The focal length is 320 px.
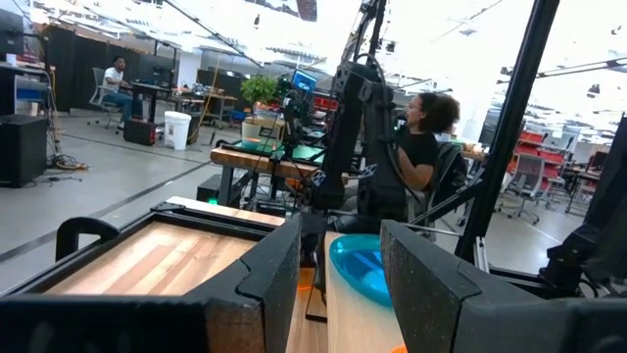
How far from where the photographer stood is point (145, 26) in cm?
540.3

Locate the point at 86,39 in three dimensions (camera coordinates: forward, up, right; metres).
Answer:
(5.443, 2.417, -3.975)

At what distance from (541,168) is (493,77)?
4.945 feet

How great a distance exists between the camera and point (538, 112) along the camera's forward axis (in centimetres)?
460.8

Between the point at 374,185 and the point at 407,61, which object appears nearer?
the point at 374,185

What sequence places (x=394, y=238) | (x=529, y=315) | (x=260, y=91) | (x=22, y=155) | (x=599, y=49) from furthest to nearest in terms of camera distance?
(x=599, y=49) > (x=22, y=155) > (x=260, y=91) > (x=394, y=238) > (x=529, y=315)

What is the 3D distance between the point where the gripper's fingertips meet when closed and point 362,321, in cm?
21.0

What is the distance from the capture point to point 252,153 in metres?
1.89

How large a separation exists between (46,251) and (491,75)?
5.20 metres

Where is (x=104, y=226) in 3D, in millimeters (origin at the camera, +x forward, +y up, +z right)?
(582, -87, -391)

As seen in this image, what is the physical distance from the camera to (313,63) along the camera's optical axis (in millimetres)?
5022

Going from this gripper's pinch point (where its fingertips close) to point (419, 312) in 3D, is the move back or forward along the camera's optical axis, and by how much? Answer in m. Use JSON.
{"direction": "back", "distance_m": 0.034}

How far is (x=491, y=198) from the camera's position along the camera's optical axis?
0.69 meters

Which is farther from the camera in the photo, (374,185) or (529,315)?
(374,185)

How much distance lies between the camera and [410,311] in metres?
0.08

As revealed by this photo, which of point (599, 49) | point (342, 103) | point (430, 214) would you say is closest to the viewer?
point (342, 103)

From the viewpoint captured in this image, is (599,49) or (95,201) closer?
(95,201)

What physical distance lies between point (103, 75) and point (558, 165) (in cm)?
756.5

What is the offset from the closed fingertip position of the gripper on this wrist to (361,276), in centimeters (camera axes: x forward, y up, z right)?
(26.0, -9.4, 4.3)

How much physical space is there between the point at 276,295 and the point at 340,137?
598mm

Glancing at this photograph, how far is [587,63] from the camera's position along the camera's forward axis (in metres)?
3.95

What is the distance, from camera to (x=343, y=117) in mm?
635

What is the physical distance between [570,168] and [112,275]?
5.91 m

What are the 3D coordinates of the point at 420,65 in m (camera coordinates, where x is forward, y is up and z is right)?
(4.744, 1.708, 1.581)

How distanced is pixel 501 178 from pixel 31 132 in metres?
3.91

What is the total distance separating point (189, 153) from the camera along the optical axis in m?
5.25

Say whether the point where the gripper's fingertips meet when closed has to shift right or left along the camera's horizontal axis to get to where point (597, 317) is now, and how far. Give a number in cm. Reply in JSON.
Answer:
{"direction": "right", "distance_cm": 2.1}
